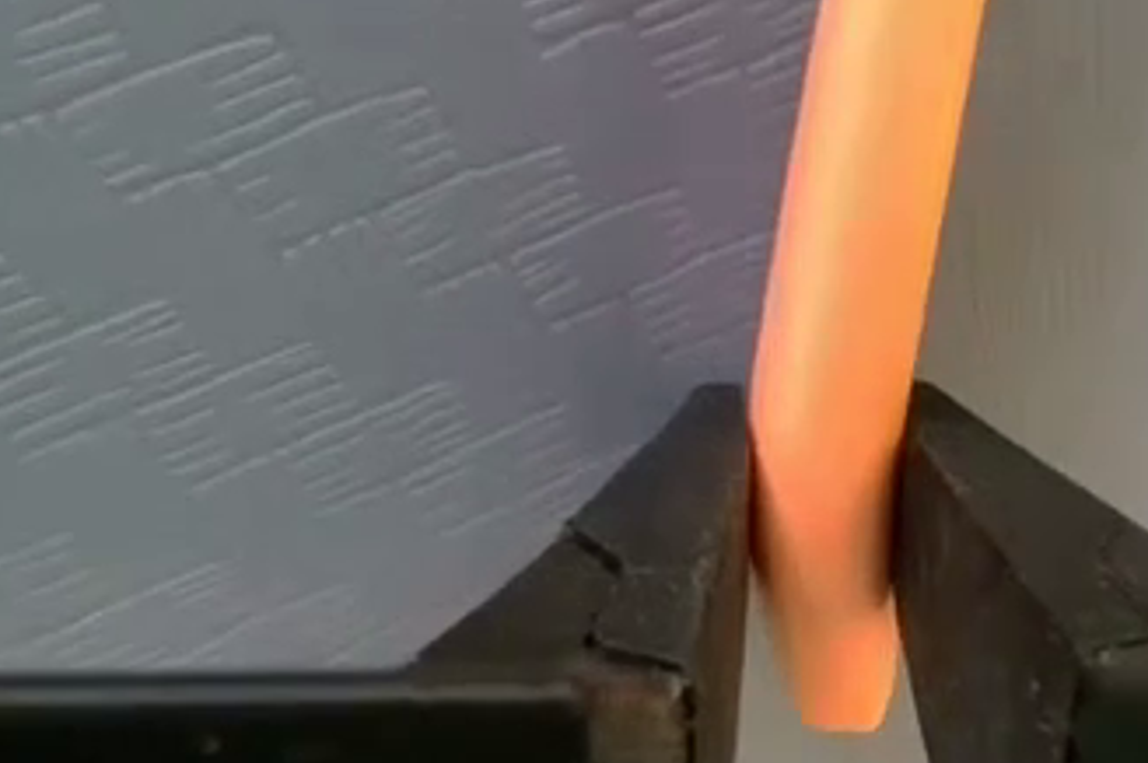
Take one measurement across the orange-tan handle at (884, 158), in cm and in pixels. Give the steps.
Actual size: about 1.2 cm
Opposite edges: (793, 145), (952, 169)
Apparent size = sqrt((952 - 793)^2 + (169 - 145)^2) = 161 px
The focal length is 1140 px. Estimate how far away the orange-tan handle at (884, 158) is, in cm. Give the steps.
Distance = focal length * actual size / apparent size = 1140 * 1.2 / 161 = 8.5 cm
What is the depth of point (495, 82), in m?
0.088
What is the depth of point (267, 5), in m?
0.080
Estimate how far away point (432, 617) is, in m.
0.109
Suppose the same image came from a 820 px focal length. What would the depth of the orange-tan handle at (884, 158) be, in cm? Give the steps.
Distance = focal length * actual size / apparent size = 820 * 1.2 / 161 = 6.1 cm
